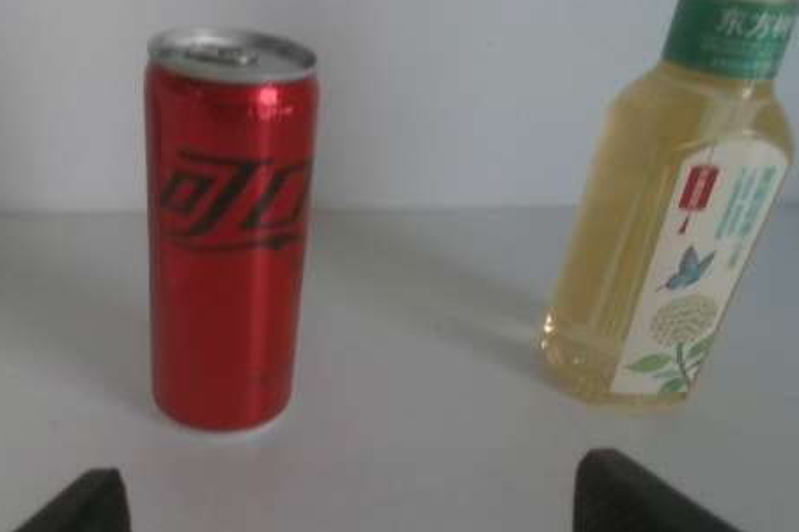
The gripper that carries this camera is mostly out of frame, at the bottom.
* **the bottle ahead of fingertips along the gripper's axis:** 0.200 m
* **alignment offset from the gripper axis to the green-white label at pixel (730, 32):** 0.136 m right, 0.063 m up
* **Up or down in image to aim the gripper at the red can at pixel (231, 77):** up
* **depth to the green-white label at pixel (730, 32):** 0.281 m
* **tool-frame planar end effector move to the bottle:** 0.130 m right, 0.018 m up
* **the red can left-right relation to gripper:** left
